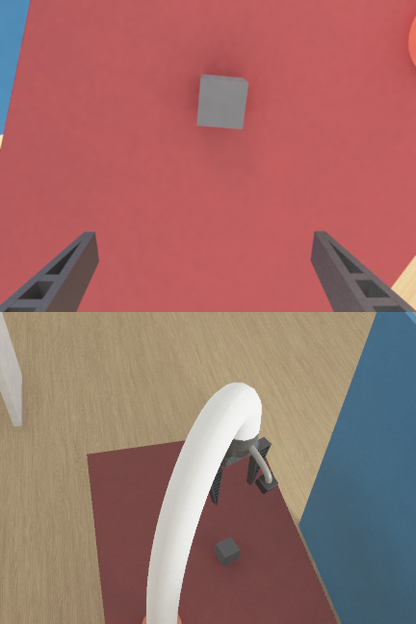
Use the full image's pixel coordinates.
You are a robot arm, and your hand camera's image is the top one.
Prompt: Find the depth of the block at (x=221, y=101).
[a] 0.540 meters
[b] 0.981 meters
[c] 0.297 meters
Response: [c] 0.297 meters

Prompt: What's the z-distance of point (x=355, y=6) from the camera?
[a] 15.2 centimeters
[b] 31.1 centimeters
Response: [b] 31.1 centimeters

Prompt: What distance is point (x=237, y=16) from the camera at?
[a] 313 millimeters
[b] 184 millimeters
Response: [a] 313 millimeters

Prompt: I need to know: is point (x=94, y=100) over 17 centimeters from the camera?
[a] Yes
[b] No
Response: [a] Yes

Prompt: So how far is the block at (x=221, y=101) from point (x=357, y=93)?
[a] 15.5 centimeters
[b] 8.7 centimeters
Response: [a] 15.5 centimeters

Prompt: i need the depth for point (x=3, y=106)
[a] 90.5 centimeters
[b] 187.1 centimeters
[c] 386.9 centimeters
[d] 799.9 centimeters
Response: [a] 90.5 centimeters

